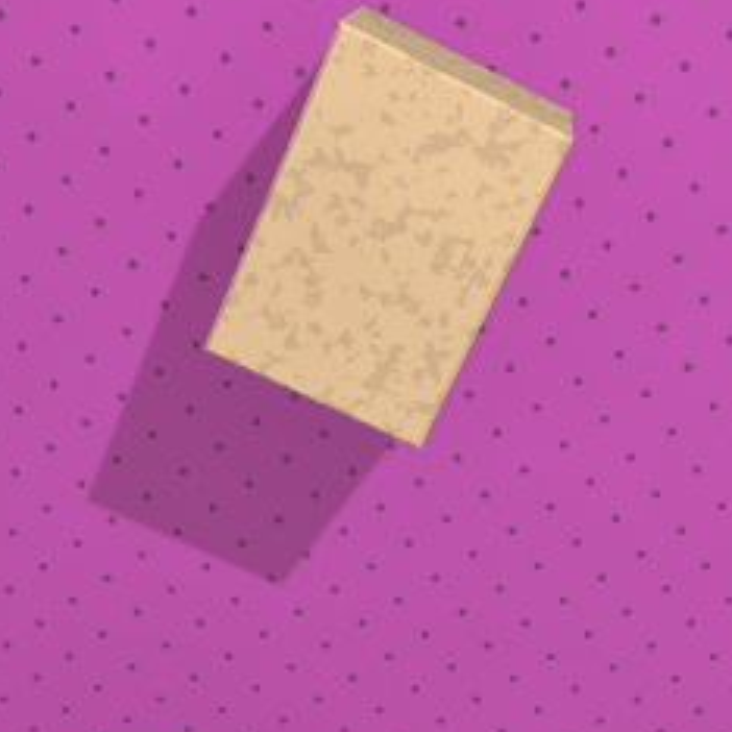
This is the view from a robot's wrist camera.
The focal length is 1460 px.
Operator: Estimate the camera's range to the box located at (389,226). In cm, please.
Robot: 25.5 centimetres
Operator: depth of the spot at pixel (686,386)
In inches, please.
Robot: 11.5 inches
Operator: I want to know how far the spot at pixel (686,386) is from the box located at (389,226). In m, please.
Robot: 0.076 metres
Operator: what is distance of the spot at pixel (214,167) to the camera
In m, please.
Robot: 0.290 metres
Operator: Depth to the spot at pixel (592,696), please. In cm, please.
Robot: 31.5 centimetres
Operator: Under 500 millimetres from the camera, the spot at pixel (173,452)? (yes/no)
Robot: yes
